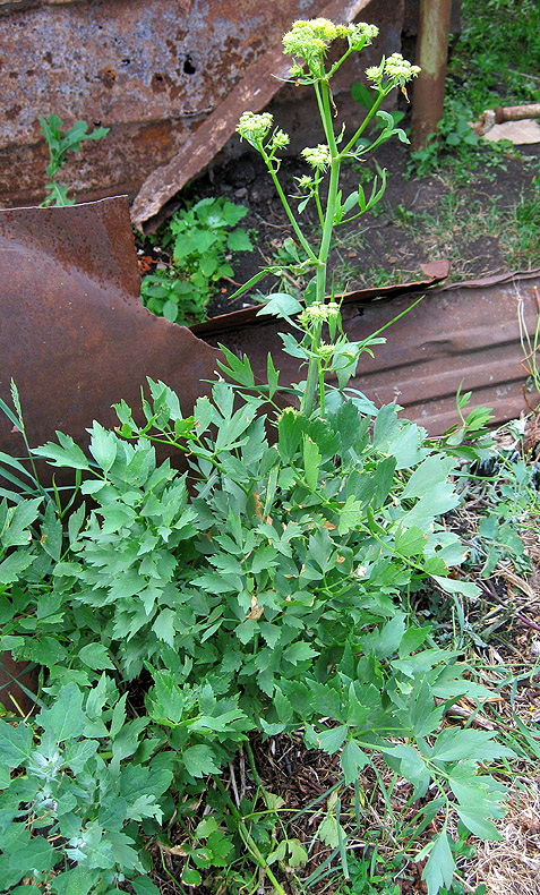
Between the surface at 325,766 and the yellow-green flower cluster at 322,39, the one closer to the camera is the yellow-green flower cluster at 322,39.
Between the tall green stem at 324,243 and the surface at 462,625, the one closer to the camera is the tall green stem at 324,243.
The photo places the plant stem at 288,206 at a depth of 1.2 m.
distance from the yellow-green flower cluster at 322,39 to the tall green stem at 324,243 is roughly 0.2 m
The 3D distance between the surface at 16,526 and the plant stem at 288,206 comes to 0.5 m.
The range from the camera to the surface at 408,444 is 1.3 m.
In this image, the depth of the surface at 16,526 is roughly 1.2 m.
